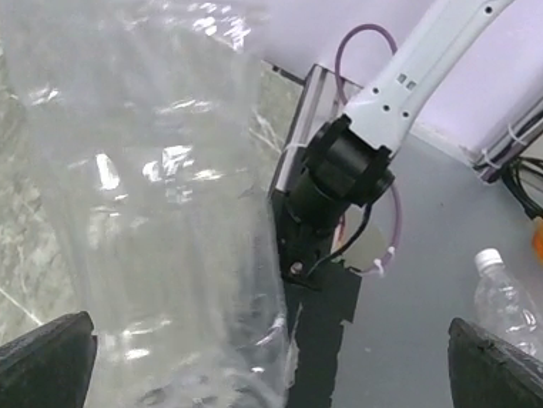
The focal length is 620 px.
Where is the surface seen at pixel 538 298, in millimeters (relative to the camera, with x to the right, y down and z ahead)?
(353, 125, 793)

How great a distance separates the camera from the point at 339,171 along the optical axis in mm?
600

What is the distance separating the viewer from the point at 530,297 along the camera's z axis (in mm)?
720

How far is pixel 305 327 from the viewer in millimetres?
606

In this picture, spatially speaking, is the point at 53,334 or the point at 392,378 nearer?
the point at 53,334

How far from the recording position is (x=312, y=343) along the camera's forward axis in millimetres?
597

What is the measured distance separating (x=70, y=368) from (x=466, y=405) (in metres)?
0.087

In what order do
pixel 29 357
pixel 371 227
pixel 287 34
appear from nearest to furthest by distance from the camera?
pixel 29 357 → pixel 371 227 → pixel 287 34

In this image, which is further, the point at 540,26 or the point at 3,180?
the point at 540,26

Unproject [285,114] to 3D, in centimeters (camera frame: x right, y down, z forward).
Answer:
(2.0, -11.5, 81.9)

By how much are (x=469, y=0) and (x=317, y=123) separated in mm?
366

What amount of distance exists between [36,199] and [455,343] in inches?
20.09

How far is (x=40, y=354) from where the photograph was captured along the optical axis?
0.387 feet

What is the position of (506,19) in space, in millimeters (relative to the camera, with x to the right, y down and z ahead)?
(306, -238, 808)

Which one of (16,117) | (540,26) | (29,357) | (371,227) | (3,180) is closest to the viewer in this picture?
(29,357)

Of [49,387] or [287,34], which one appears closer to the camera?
[49,387]

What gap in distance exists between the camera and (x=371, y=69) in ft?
2.945

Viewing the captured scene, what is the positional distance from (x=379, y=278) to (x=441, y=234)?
0.470 feet

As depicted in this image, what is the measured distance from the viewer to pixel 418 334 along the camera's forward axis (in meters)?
0.666

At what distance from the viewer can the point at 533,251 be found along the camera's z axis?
0.852 metres

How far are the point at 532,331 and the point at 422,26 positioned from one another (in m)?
0.373

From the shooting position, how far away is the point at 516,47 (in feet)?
2.724

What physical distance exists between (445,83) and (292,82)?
21.9cm
